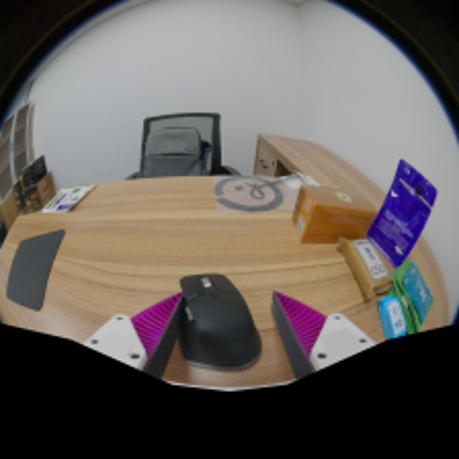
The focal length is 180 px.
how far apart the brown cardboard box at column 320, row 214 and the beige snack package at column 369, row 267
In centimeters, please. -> 11.7 cm.
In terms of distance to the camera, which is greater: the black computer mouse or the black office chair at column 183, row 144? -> The black office chair.
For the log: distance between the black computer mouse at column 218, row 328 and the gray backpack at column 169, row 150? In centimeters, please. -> 80.6 cm.
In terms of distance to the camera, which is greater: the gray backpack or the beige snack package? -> The gray backpack.
